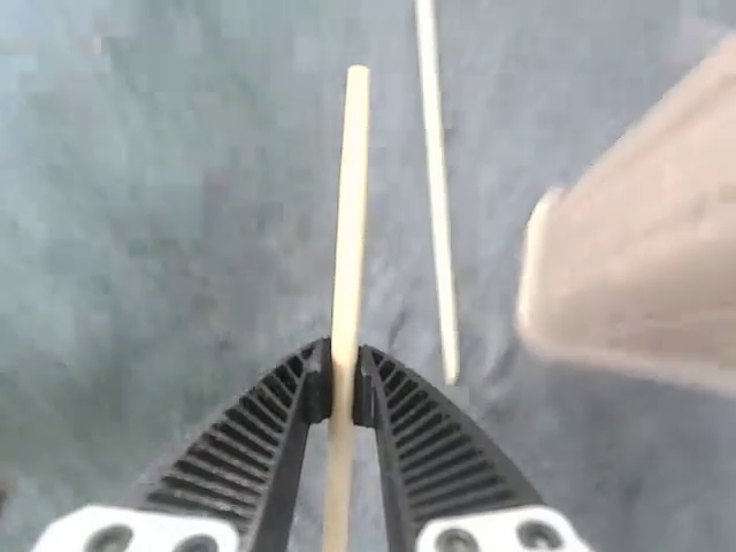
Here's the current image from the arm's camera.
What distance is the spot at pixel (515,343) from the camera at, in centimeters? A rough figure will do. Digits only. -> 22
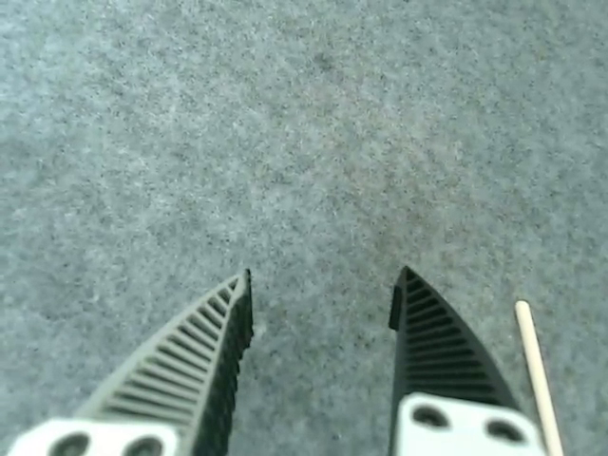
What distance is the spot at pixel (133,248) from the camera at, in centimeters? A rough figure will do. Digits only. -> 15
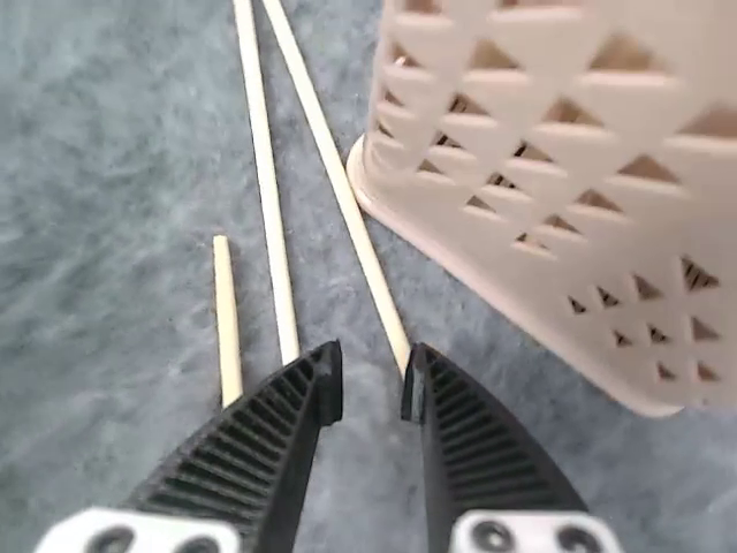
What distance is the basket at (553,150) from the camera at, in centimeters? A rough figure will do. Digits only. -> 10
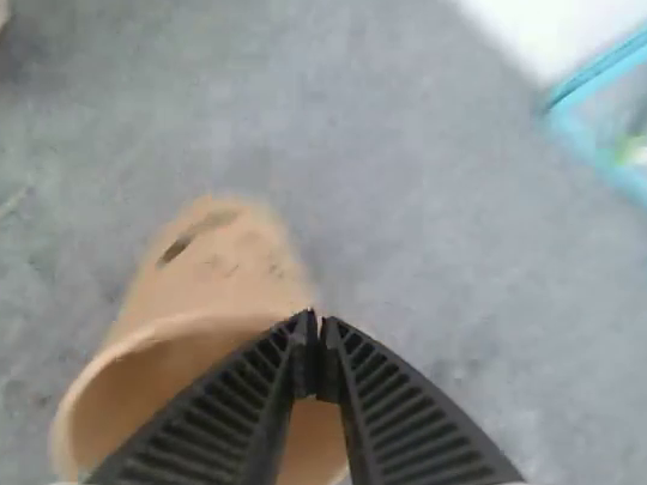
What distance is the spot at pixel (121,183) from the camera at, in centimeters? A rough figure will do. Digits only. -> 21
